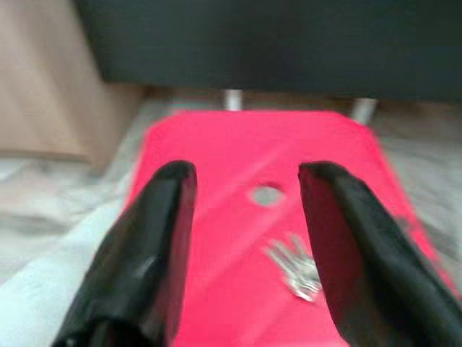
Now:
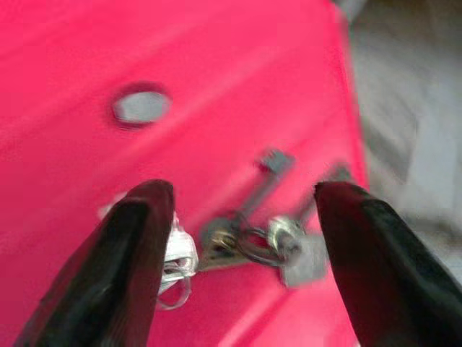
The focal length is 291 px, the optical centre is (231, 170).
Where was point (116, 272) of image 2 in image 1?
on the gripper
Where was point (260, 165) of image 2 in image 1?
hidden
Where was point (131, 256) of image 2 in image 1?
on the gripper
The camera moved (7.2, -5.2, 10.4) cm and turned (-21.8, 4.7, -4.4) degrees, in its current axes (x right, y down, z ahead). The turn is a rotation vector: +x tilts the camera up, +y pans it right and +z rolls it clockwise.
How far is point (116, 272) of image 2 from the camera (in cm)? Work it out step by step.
Match in image 1: it moves with the camera, so can't triangulate
Depth ≈ 5.6 cm
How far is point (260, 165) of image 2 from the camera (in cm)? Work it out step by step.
Match in image 1: hidden, so can't triangulate
Depth ≈ 15.5 cm
